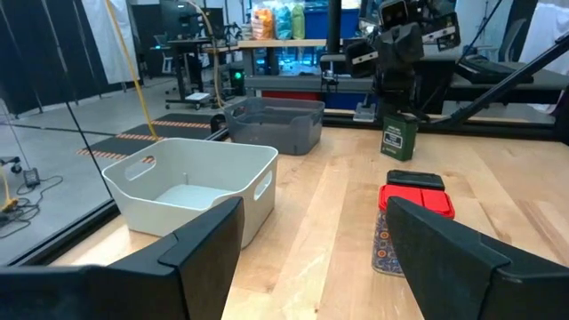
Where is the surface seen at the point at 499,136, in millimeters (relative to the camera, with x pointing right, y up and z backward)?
(480, 59, -644)

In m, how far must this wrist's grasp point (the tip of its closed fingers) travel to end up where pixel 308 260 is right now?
0.222

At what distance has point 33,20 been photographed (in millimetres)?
4036

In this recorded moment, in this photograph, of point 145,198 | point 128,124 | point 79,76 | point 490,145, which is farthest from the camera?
point 79,76

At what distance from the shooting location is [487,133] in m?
0.648

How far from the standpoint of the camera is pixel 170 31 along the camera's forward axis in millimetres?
3963

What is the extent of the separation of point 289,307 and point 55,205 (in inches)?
96.66

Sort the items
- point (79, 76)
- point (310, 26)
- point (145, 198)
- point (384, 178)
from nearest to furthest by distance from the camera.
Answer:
point (145, 198) → point (384, 178) → point (310, 26) → point (79, 76)

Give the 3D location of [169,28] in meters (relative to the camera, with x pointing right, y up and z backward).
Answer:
(-1.626, 1.849, -3.945)

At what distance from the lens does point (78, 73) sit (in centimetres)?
478.8

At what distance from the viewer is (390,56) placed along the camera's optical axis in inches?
18.48

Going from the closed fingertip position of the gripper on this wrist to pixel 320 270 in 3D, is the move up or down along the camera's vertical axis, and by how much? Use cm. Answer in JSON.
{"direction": "down", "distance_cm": 9.4}

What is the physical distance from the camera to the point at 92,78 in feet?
16.608

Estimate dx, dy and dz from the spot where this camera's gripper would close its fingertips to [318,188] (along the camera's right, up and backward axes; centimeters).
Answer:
(4.0, -2.2, -34.6)

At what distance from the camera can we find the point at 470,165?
0.518 meters

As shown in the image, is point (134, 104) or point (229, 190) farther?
point (134, 104)

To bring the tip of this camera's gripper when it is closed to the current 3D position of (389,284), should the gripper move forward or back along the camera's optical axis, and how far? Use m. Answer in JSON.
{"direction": "forward", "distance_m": 0.171}

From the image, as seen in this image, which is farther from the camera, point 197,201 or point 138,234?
point 197,201

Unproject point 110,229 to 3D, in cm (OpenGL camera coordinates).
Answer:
(-23.0, -8.7, -37.2)

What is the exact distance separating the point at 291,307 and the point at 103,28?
20.895 feet

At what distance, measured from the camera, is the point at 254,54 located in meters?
2.552

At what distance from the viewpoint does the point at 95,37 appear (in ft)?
16.264

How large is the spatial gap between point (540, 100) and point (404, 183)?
901mm

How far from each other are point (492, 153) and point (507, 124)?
0.171m

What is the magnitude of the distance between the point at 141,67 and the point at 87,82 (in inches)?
37.67

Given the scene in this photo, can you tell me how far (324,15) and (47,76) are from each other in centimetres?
445.3

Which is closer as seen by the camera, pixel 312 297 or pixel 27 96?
pixel 312 297
